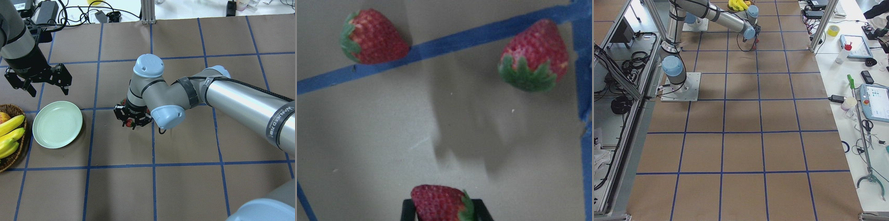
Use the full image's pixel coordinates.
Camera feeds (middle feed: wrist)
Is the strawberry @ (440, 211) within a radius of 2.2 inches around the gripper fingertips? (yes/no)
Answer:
yes
